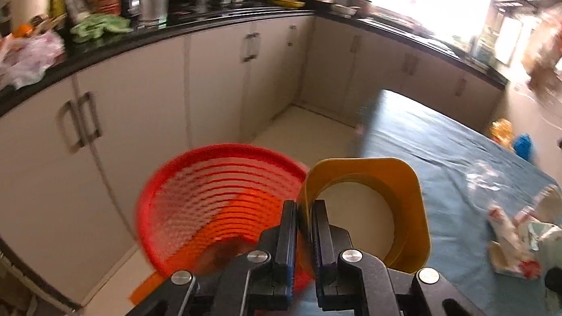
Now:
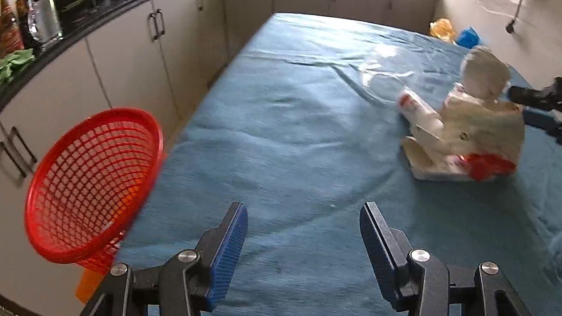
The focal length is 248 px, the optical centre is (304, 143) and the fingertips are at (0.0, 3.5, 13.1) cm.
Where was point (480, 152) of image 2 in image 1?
[535, 260]
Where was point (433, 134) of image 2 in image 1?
[513, 244]
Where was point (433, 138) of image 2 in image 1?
[513, 247]
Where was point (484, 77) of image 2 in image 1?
[551, 210]
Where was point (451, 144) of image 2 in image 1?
[523, 254]
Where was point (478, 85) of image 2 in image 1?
[546, 214]
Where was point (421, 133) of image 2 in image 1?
[505, 242]
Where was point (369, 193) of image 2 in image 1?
[470, 277]
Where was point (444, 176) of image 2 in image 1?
[511, 273]
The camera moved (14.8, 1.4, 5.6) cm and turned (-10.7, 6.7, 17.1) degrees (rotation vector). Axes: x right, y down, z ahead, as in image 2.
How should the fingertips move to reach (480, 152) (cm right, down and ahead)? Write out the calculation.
Same point in image 1: (535, 260)
Lens distortion: too large to triangulate
Estimated depth ≈ 19.0 cm
Right of the camera ≈ 16.6 cm
Down from the camera ≈ 0.8 cm
Offset = (right, down, depth) - fingertips = (16.6, 0.8, 19.0) - (0.0, 3.5, 13.1) = (16.6, -2.7, 5.9) cm
Between the fingers? no
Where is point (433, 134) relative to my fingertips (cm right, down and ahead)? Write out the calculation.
Same point in image 1: (513, 244)
Lens distortion: too large to triangulate
Estimated depth ≈ 20.1 cm
Right of the camera ≈ 11.6 cm
Down from the camera ≈ -0.8 cm
Offset = (right, down, depth) - fingertips = (11.6, -0.8, 20.1) - (0.0, 3.5, 13.1) = (11.6, -4.3, 7.0) cm
Between the fingers? no
